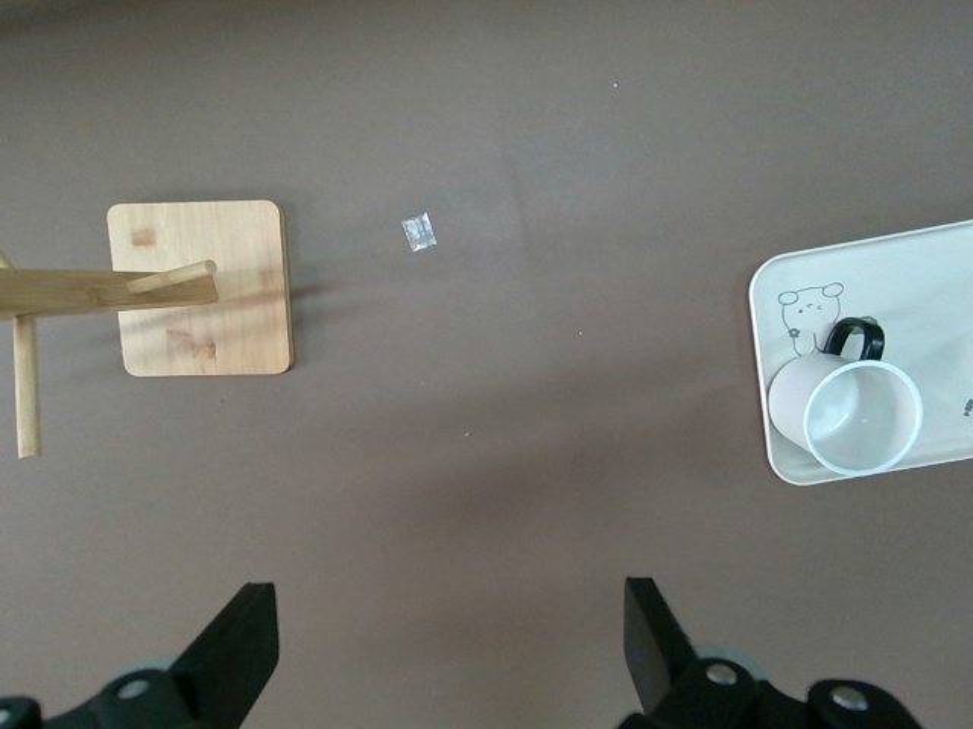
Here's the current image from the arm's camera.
Input: If we only count the gripper's forward direction, how far is the small scrap @ (418,230) from the fingertips, in cm?
Output: 39 centimeters
Input: Which way is the small scrap @ (418,230) from the fingertips, left or right, and how far, in cm?
Output: Left: 6 centimeters
